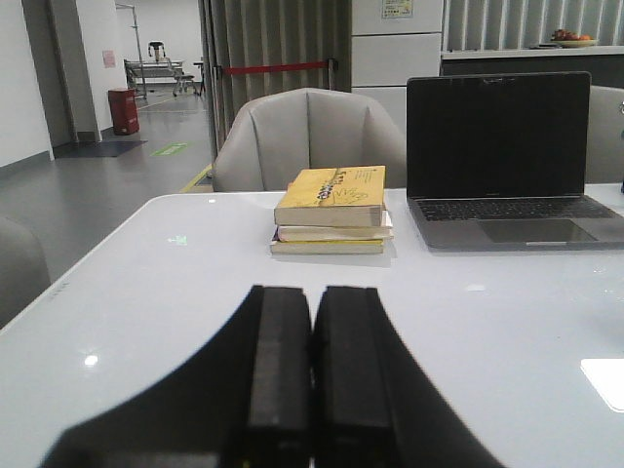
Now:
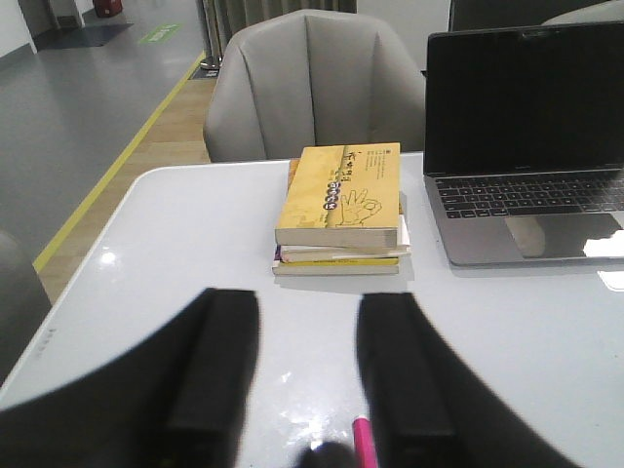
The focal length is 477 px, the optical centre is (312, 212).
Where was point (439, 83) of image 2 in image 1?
[416, 121]
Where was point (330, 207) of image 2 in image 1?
[323, 197]
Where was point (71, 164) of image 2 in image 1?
[72, 250]
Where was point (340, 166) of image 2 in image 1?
[333, 177]
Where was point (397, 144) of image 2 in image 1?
[382, 167]
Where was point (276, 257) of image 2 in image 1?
[274, 239]
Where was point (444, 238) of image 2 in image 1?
[423, 232]
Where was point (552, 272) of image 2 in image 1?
[518, 253]
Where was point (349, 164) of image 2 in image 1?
[341, 176]
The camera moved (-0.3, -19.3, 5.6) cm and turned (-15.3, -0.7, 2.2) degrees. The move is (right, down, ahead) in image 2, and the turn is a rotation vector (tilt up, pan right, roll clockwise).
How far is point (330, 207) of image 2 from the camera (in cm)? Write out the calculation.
In image 1: (323, 197)
Lens distortion: small
With the camera's turn undone = (323, 197) rotated by (15.3, 0.7, -2.2) degrees = (326, 65)
Disparity in y = 65 − 207 = -142 px
Pixels from centre = 65 − 212 = -147 px
Depth = (focal length × move down − pixels from centre × move ahead) / disparity = (477 × (-19.3) − (-147) × 5.6) / (-142) = (-9206.1 − (-823.2)) / (-142) = -8382.9 / (-142) = 59.0 cm
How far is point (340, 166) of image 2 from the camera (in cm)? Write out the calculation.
In image 1: (333, 177)
Lens distortion: small
With the camera's turn undone = (333, 177) rotated by (15.3, 0.7, -2.2) degrees = (336, 42)
Disparity in y = 42 − 166 = -124 px
Pixels from centre = 42 − 212 = -170 px
Depth = (focal length × move down − pixels from centre × move ahead) / disparity = (477 × (-19.3) − (-170) × 5.6) / (-124) = (-9206.1 − (-952)) / (-124) = -8254.1 / (-124) = 66.6 cm
